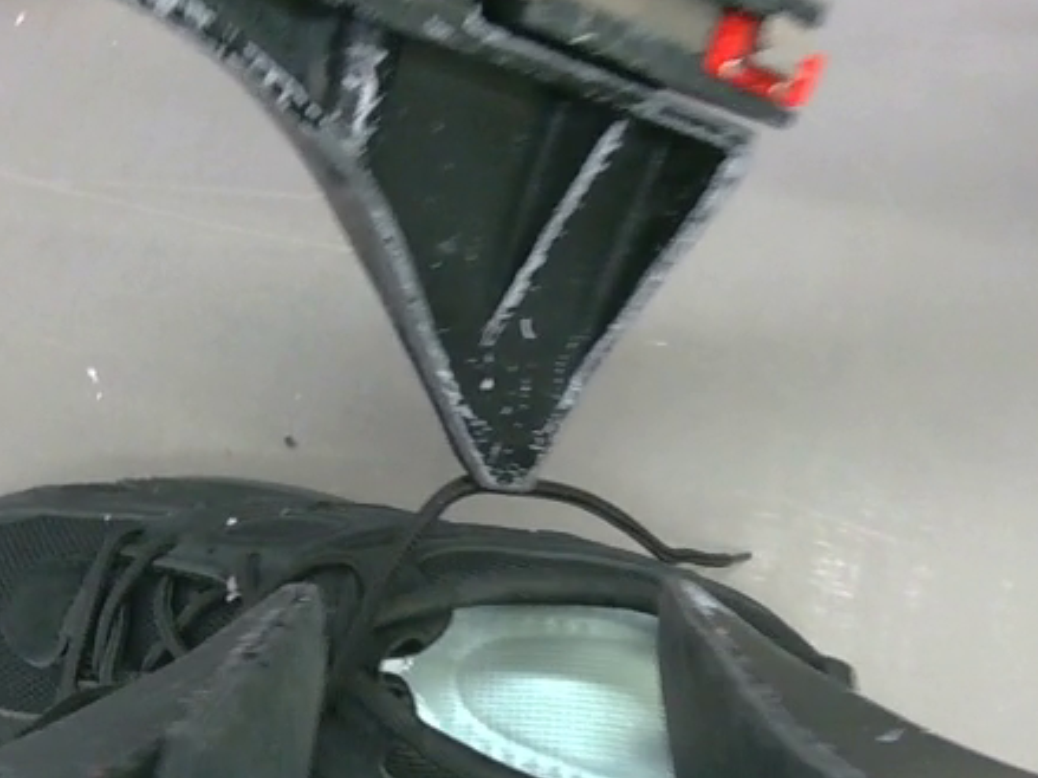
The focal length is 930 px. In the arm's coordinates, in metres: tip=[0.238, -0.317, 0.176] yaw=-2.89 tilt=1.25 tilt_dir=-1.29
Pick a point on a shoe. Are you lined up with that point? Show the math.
Shoe: pixel (492, 720)
Where the gripper would land if it went straight down: (525, 693)
Error right in the image ≈ -0.007 m
Error up in the image ≈ -0.007 m
Image right, in the arm's axes = (cos(yaw), sin(yaw)) = (cos(-2.89), sin(-2.89)) = (-0.969, -0.249)
Image up, in the arm's axes = (-sin(yaw), cos(yaw)) = (0.249, -0.969)
Move = error right · image right + error up · image up = -0.007 · (-0.969, -0.249) + (-0.007) · (0.249, -0.969) = (0.005, 0.009) m
New position = tip + move = (0.238, -0.317) + (0.005, 0.009) = (0.243, -0.308) m
Distance to move = √(0.005² + 0.009²) = 0.010 m
Lined up (within 0.02 m)? 0.010 < 0.02, so yes
